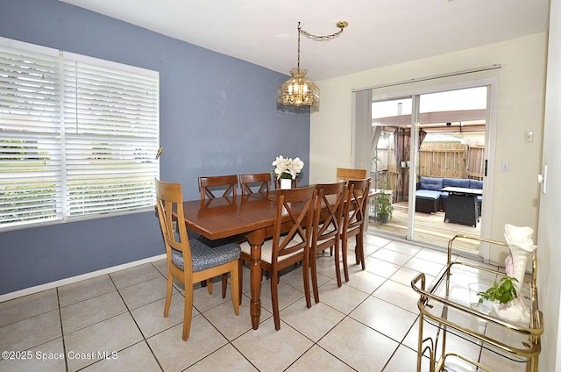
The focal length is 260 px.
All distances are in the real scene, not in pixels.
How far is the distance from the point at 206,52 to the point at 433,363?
3693mm

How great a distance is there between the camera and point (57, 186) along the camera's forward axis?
230 cm

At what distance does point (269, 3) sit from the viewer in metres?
2.30

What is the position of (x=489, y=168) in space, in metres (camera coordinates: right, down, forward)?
(2.48, -0.20, 3.07)

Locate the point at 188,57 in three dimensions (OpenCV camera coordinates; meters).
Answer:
(-1.11, -1.55, 3.13)

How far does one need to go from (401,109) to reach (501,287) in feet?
10.7

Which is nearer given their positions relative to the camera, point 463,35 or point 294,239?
point 294,239

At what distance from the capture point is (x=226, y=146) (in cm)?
358

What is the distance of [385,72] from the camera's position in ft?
12.6

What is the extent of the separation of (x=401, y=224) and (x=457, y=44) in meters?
2.65

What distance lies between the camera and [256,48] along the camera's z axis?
327 cm

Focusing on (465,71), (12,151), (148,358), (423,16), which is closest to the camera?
(148,358)

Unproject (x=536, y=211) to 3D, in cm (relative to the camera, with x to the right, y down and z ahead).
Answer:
(277, 28, 280)

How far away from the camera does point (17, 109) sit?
2086 mm

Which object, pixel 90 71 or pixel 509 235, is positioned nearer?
pixel 509 235

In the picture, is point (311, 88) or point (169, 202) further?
point (311, 88)

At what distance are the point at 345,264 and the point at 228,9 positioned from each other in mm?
2672

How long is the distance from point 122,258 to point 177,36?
8.36 ft

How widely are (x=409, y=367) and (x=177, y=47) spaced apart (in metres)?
3.67

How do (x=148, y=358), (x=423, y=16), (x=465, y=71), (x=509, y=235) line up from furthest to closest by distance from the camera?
(x=465, y=71) > (x=423, y=16) > (x=148, y=358) > (x=509, y=235)

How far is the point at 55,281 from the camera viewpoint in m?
2.41

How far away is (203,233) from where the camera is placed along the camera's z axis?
1.65m

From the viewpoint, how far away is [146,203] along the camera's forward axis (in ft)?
9.29
